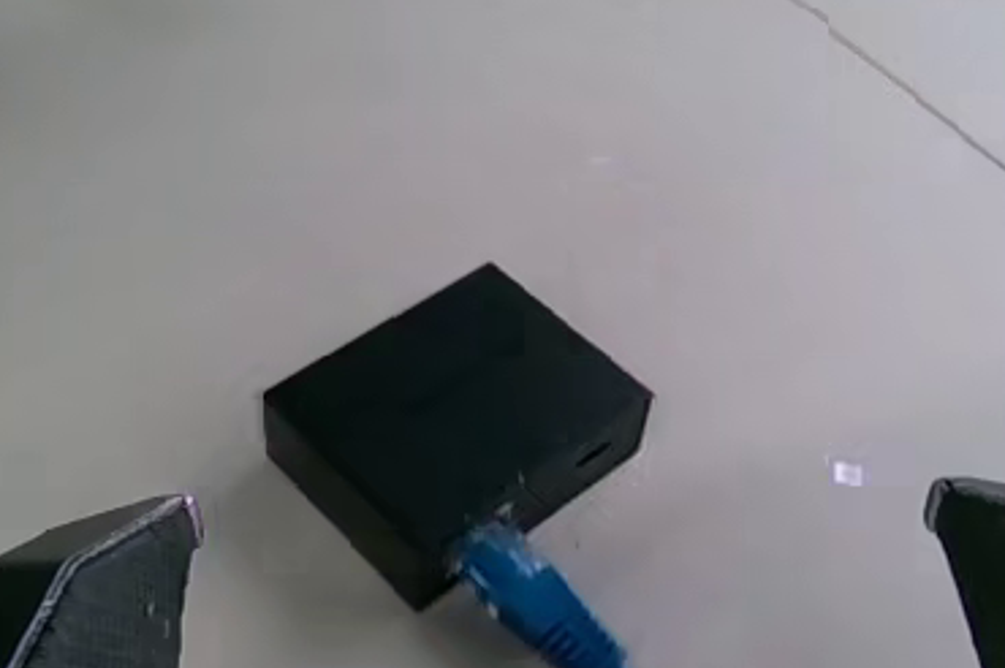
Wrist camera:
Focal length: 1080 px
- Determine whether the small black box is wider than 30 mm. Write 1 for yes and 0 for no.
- 1
